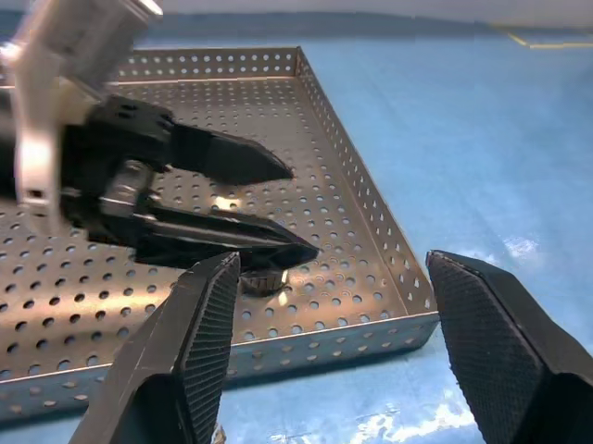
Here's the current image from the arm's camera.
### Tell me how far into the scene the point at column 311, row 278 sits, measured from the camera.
Somewhere near 256 mm.

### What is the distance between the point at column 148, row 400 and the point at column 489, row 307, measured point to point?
It comes to 67 mm.

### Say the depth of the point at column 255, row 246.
About 153 mm.

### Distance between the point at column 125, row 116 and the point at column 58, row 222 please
Around 52 mm.

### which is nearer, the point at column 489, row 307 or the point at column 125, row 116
That's the point at column 489, row 307.

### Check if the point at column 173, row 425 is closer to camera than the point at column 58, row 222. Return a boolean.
True

